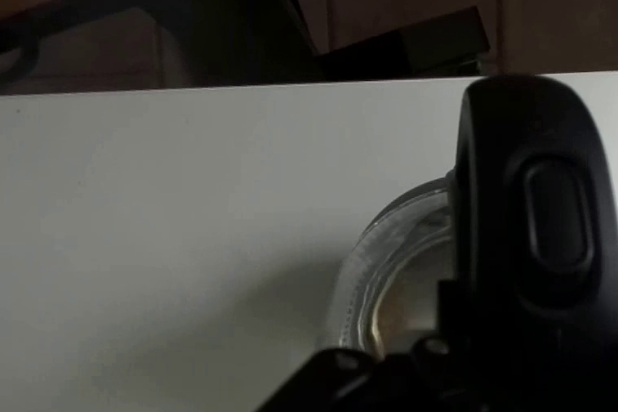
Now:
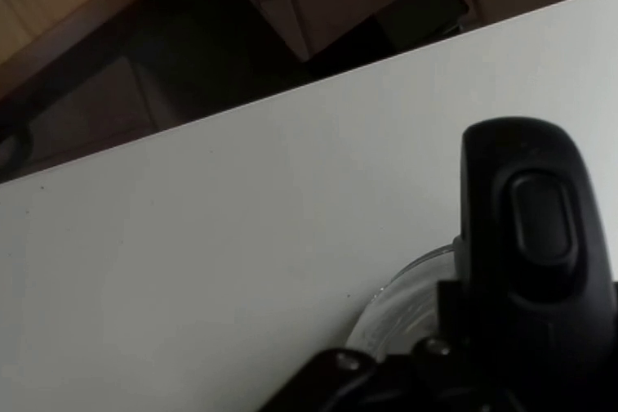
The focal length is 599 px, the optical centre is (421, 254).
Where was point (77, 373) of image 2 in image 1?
[3, 294]
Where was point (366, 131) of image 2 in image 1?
[339, 141]
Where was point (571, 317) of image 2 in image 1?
moved
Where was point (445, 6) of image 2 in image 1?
[468, 40]
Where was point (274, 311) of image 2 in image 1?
[208, 285]
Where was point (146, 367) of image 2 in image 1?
[71, 306]
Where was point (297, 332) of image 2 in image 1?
[224, 310]
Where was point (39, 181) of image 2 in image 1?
[18, 105]
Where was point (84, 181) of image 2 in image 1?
[61, 115]
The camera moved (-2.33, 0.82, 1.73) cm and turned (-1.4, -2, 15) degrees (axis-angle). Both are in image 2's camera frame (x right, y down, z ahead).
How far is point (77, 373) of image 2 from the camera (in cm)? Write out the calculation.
In image 1: (3, 294)
Lens distortion: small
Without the rotation = (3, 294) rotated by (1.4, 2, -15) degrees = (56, 380)
Shift in x = 56 - 77 = -21 px
Pixels from centre = 56 - 421 = -365 px
Depth = (focal length * move right - pixels from centre * move ahead) / shift = (599 * (-2.33) - (-365) * 1.73) / (-21) = (-1395.67 - (-631.45)) / (-21) = -764.22 / (-21) = 36.4 cm
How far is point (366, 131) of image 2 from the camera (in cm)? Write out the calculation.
In image 1: (339, 141)
Lens distortion: small
Without the rotation = (339, 141) rotated by (1.4, 2, -15) degrees = (331, 149)
Shift in x = 331 - 366 = -35 px
Pixels from centre = 331 - 421 = -90 px
Depth = (focal length * move right - pixels from centre * move ahead) / shift = (599 * (-2.33) - (-90) * 1.73) / (-35) = (-1395.67 - (-155.7)) / (-35) = -1239.97 / (-35) = 35.4 cm
